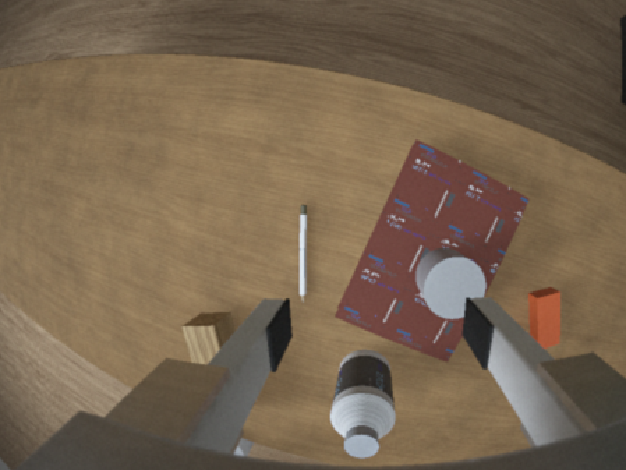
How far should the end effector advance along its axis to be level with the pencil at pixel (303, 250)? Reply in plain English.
It's 20.2 centimeters.
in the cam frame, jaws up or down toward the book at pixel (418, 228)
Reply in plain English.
Direction: up.
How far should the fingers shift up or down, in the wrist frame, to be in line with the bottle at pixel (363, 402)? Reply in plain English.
Estimate: 13.1 centimeters down.
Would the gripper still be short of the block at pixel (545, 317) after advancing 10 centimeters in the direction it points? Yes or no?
yes
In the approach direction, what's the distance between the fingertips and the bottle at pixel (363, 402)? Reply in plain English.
Still 10.1 centimeters.
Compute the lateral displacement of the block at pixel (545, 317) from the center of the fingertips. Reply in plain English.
That's 20.9 centimeters to the right.
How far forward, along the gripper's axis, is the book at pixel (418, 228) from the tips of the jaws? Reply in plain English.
It's 17.8 centimeters.
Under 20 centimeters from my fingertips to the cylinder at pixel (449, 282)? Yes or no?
yes
